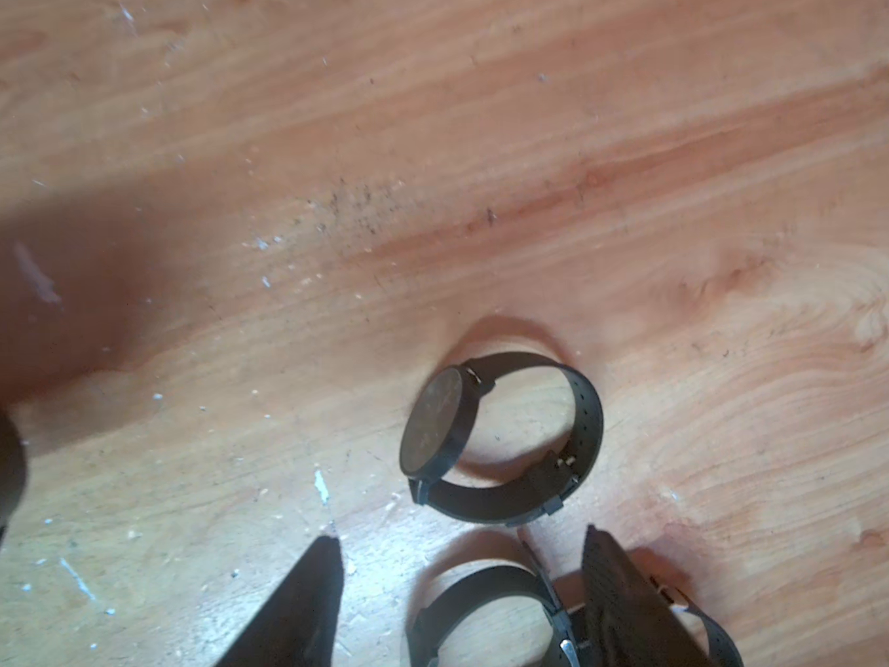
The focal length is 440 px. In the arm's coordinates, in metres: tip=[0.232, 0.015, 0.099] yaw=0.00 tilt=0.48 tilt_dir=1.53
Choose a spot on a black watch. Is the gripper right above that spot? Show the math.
Black watch: at (511, 504)
Where the gripper would land: (463, 441)
Gap right in the image ≈ 0.018 m
Gap up in the image ≈ -0.018 m
Image right, in the arm's axes = (cos(yaw), sin(yaw)) = (cos(0.00), sin(0.00)) = (1.000, 0.000)
Image up, in the arm's axes = (-sin(yaw), cos(yaw)) = (0.000, 1.000)
Move = gap right × image right + gap up × image up = 0.018 × (1.000, 0.000) + (-0.018) × (0.000, 1.000) = (0.018, -0.018) m
Goal = tip + move = (0.232, 0.015) + (0.018, -0.018) = (0.250, -0.003) m
Length of the move = √(0.018² + (-0.018)²) = 0.025 m
Lined up (within 0.02 m)? 0.025 ≥ 0.02, so no
